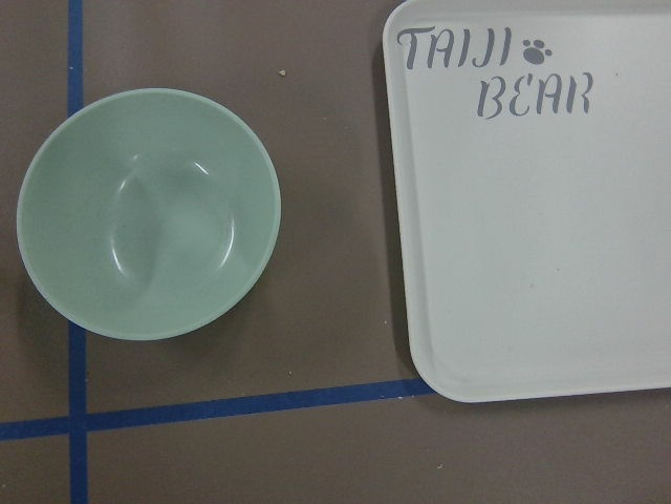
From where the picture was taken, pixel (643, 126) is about three hundred twenty-eight millimetres away.
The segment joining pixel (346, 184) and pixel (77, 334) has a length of one hundred eighty-eight millimetres.
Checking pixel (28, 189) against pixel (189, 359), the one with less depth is pixel (28, 189).
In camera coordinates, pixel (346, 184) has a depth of three hundred fourteen millimetres.
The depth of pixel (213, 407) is two hundred eighty-seven millimetres.
